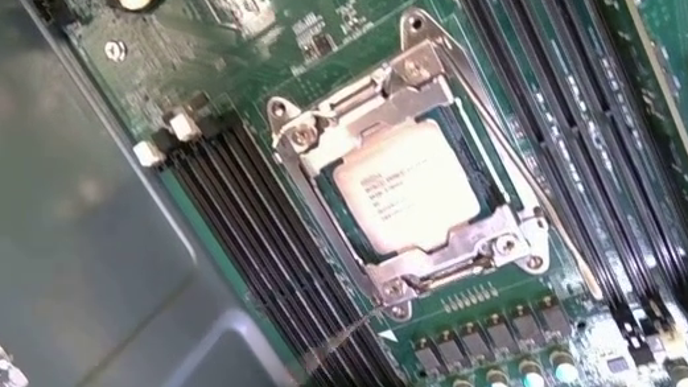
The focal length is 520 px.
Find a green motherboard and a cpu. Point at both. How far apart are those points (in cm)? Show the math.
Green motherboard: pixel (280, 5), depth ≈ 18.0 cm
Cpu: pixel (411, 196), depth ≈ 18.6 cm
Difference across the image ≈ 8.0 cm
Depth difference = 18.6 − 18.0 = 0.6 cm
Straight-line distance = √(difference across the image² + depth difference²) = √(8.0² + 0.6²) = 8.0 cm
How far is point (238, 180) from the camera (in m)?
0.206
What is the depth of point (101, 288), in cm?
17.7
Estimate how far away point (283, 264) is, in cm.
22.1
